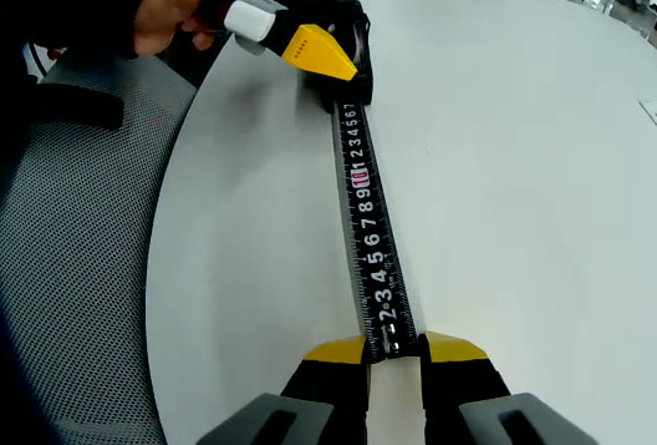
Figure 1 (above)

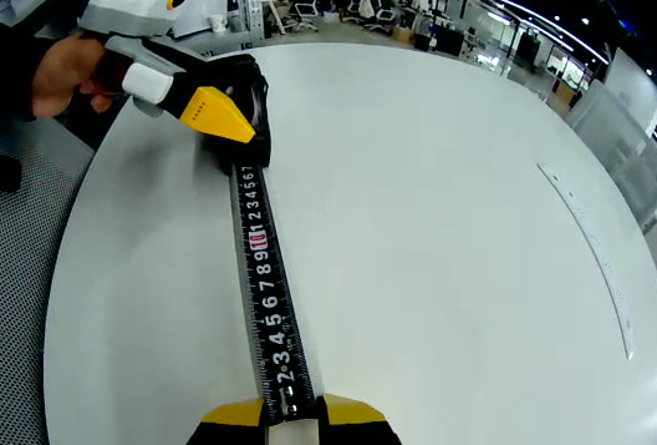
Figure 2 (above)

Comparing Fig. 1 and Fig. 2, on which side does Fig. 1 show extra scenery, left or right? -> Left.
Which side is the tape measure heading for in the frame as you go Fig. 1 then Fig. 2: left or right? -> Left.
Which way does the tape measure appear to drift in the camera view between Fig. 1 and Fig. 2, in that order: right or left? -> Left.
